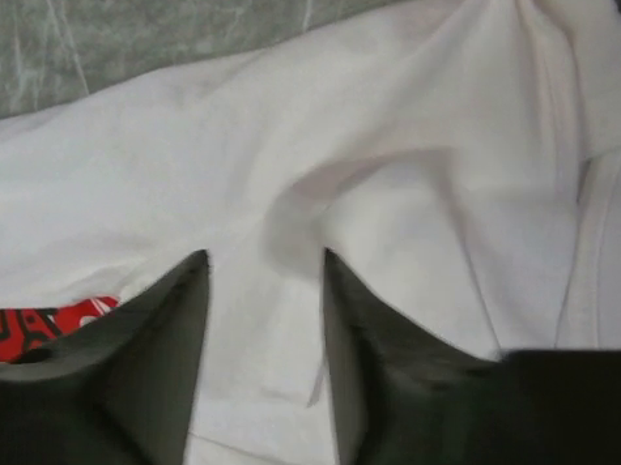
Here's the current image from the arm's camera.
From where the picture was taken, the spot at x=391, y=272 is about 24.6 centimetres away.
Seen from the camera, the spot at x=28, y=123 lies at a depth of 30.8 centimetres.
Between the spot at x=486, y=255 and the spot at x=17, y=86, the object deeper in the scene is the spot at x=17, y=86.
Depth-wise, the spot at x=52, y=175 exceeds the spot at x=30, y=354 by 23.5 centimetres.
Measured from the camera, the spot at x=228, y=184 is 26.9 centimetres away.
The distance separating the spot at x=391, y=272 and the spot at x=52, y=175 is roughly 21.6 centimetres.
